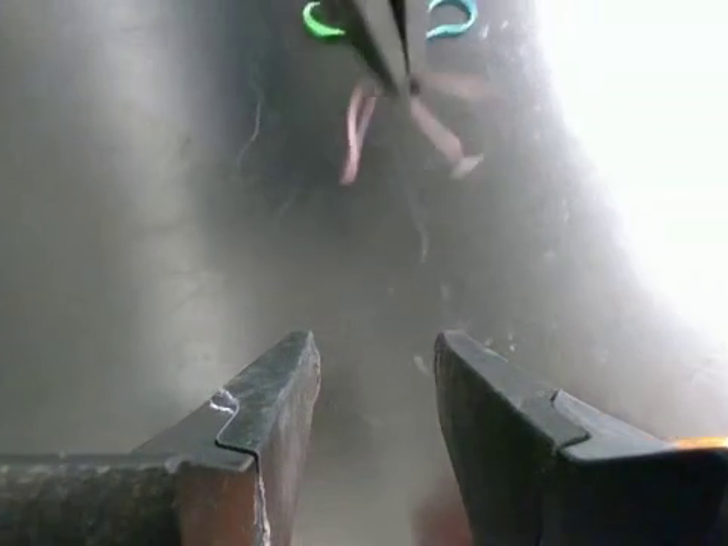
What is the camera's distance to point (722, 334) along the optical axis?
307 millimetres

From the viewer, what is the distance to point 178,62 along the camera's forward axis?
0.949ft

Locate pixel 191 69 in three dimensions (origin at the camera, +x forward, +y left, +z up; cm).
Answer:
(29.0, 10.4, 12.3)

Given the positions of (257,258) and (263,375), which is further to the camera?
(257,258)

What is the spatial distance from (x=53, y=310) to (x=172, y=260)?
6.3 cm

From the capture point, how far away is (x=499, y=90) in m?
0.329

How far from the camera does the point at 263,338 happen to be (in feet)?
0.840

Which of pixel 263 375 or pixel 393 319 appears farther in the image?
pixel 393 319

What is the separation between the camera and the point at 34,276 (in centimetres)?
24.2

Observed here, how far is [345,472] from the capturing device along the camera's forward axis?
0.245 m

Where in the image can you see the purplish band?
[358,134]

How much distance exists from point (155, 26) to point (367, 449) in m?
0.277

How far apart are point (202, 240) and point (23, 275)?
0.091 meters

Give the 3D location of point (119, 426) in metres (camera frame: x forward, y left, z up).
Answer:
(0.231, 0.119, -0.075)

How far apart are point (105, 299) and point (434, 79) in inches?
9.39

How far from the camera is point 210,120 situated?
28.4 centimetres

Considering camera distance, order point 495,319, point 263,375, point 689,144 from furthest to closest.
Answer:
point 689,144, point 495,319, point 263,375

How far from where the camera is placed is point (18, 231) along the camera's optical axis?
0.809 ft
